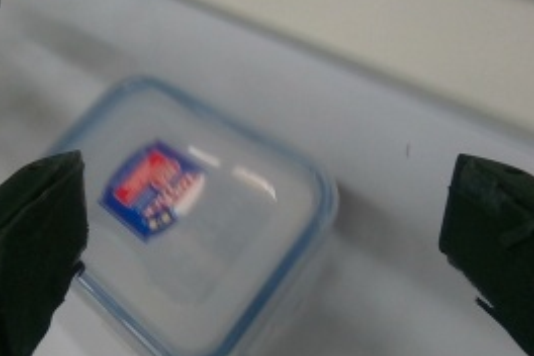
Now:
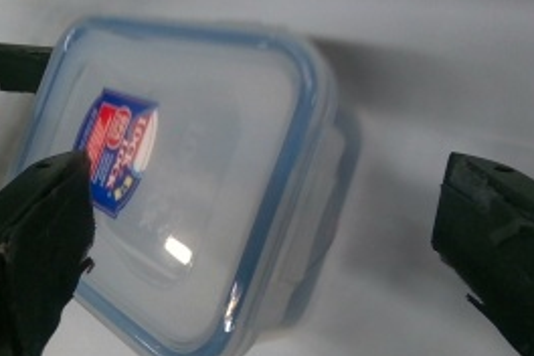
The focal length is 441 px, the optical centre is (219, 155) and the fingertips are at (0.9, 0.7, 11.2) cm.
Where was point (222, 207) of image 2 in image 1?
[243, 262]
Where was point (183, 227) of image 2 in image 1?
[206, 268]
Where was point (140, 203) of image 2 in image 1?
[174, 239]
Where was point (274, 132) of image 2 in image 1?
[295, 224]
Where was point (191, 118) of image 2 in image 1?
[233, 192]
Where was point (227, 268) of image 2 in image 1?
[236, 306]
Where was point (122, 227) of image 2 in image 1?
[150, 252]
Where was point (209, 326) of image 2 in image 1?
[210, 344]
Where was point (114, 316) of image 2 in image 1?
[121, 319]
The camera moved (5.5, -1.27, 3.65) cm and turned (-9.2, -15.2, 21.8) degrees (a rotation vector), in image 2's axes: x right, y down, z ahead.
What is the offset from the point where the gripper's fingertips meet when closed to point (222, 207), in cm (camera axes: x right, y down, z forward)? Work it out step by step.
Same point in image 1: (243, 262)
Lens distortion: small
Corrected for the turn = (243, 262) rotated by (9.2, 15.2, -21.8) degrees = (387, 155)
Parallax in x = 387 − 222 = 165 px
Pixels from centre = 387 − 219 = 168 px
Depth = (focal length × move right − pixels from centre × move ahead) / parallax = (441 × 5.5 − 168 × 3.65) / 165 = (2425.5 − 613.2) / 165 = 1812.3 / 165 = 11.0 cm
Right of the camera = (x − centre x) × depth / focal length = (222 − 219) × 11.0 / 441 = 0.1 cm
Down from the camera = (y − centre y) × depth / focal length = (207 − 155) × 11.0 / 441 = 1.3 cm
From the fingertips = (right, down, depth) − fingertips = (0.1, 1.3, 11.0) − (0.9, 0.7, 11.2) = (-0.8, 0.6, -0.2) cm
Between the fingers? yes
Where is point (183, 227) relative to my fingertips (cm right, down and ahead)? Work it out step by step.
Same point in image 1: (206, 268)
Lens distortion: small
Corrected for the turn = (206, 268) rotated by (9.2, 15.2, -21.8) degrees = (352, 173)
Parallax in x = 352 − 183 = 169 px
Pixels from centre = 352 − 219 = 133 px
Depth = (focal length × move right − pixels from centre × move ahead) / parallax = (441 × 5.5 − 133 × 3.65) / 169 = (2425.5 − 485.45) / 169 = 1940.05 / 169 = 11.5 cm
Right of the camera = (x − centre x) × depth / focal length = (183 − 219) × 11.5 / 441 = -0.9 cm
Down from the camera = (y − centre y) × depth / focal length = (227 − 155) × 11.5 / 441 = 1.9 cm
From the fingertips = (right, down, depth) − fingertips = (-0.9, 1.9, 11.5) − (0.9, 0.7, 11.2) = (-1.8, 1.2, 0.3) cm
Between the fingers? maybe
